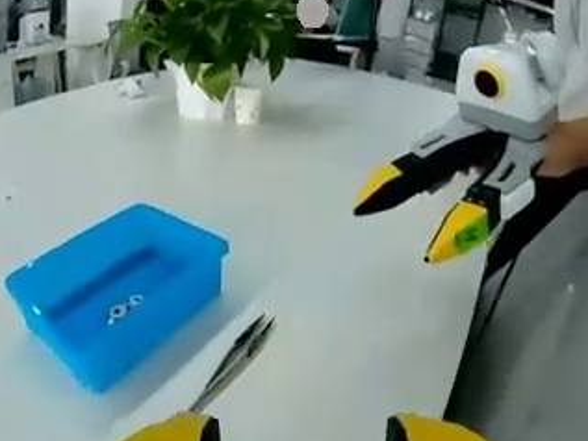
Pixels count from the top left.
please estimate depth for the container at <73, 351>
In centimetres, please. Estimated at 21.4cm.
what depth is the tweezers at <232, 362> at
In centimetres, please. Approximately 28.7cm.
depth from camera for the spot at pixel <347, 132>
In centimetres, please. The spot at pixel <347, 132> sits about 84.6cm away.
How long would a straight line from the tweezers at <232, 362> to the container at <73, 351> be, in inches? It's about 4.8in.
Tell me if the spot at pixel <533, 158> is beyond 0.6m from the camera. No
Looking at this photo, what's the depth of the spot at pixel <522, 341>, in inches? Estimated at 11.4in.
